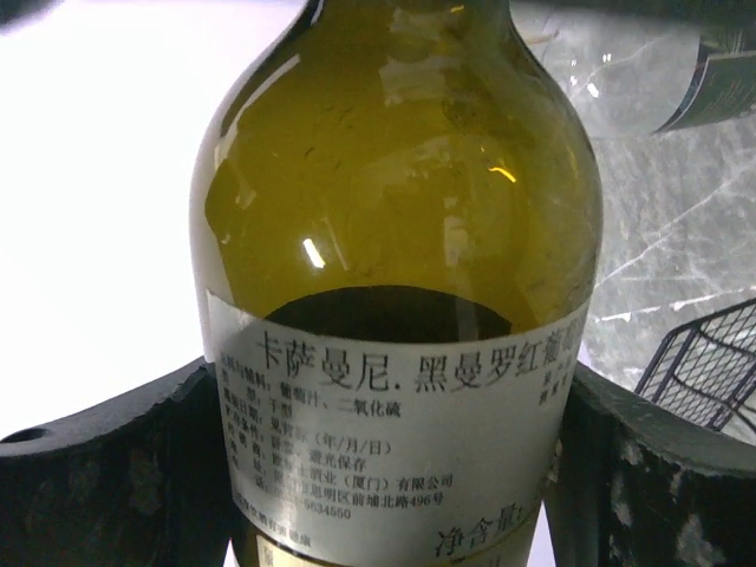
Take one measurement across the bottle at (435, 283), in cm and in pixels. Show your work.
Actual size: about 6.5 cm
Edge pixels: (196, 283), (592, 283)
Size in pixels = 592 - 196 = 396 px
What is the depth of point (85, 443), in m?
0.070
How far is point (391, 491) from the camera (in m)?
0.079
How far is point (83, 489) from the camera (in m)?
0.066
